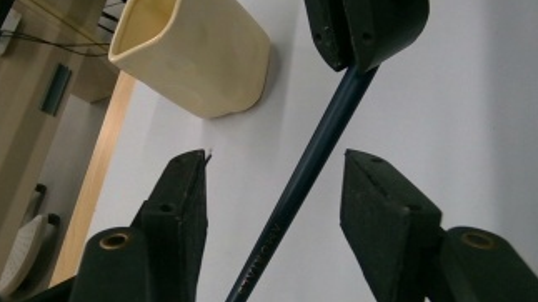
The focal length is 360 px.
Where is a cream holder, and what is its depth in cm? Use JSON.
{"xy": [190, 45], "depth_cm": 25.2}
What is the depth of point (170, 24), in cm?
23.7
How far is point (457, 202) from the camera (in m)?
0.193
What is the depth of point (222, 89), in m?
0.291
